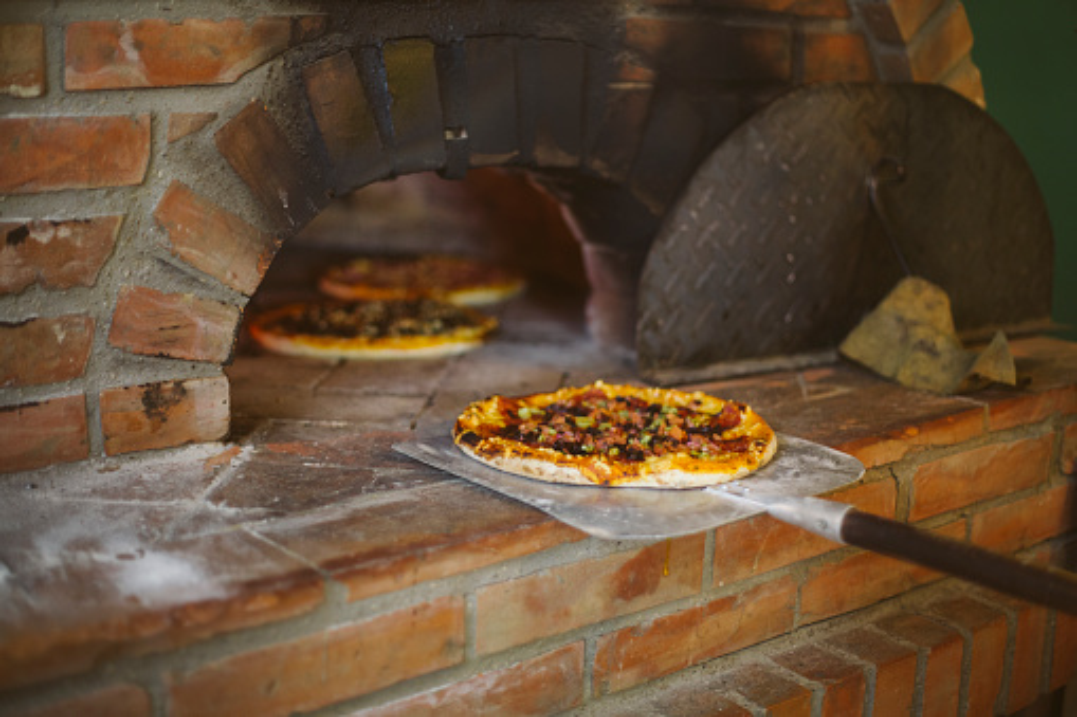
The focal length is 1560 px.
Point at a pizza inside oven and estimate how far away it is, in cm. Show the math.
Location: (371, 328)
Edge pixels: (250, 331), (496, 326)
Span in the image = sqrt((496 - 250)**2 + (331 - 326)**2) = 246 px
Physical span ~ 27.8 cm
Distance = focal length * physical span / span in the image = 1560 * 27.8 / 246 = 176.3 cm
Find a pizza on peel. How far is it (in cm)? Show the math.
Location: (618, 436)
Edge pixels: (453, 432), (775, 440)
Span in the image = sqrt((775 - 453)**2 + (440 - 432)**2) = 322 px
Physical span ~ 26.2 cm
Distance = focal length * physical span / span in the image = 1560 * 26.2 / 322 = 126.9 cm
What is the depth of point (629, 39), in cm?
146.3
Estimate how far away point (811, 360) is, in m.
1.63
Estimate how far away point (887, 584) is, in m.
1.39
